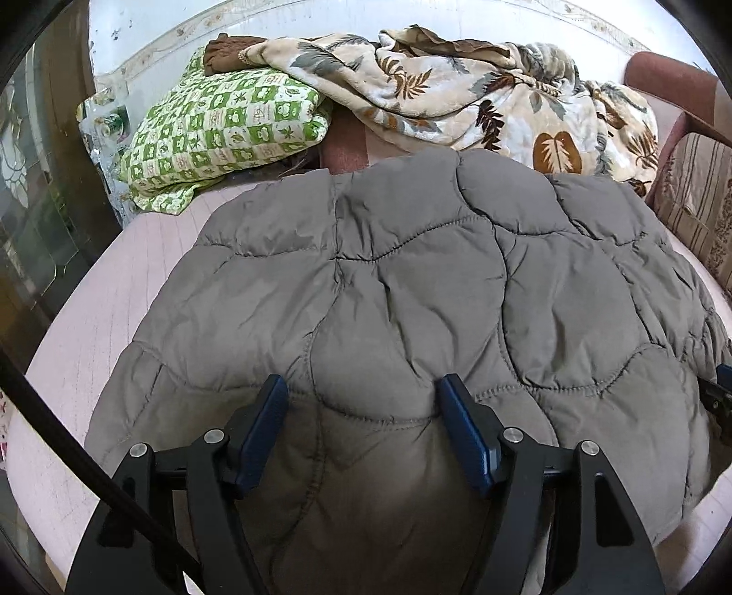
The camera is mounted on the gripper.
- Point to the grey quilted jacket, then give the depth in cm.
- 411,293, 12 cm
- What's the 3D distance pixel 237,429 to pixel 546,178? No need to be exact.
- ~27 cm.
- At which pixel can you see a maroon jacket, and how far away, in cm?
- No maroon jacket in view.
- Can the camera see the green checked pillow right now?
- Yes.
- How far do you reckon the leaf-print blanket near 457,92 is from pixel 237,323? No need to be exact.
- ~53 cm.
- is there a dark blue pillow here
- No.
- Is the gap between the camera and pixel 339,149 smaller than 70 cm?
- Yes.
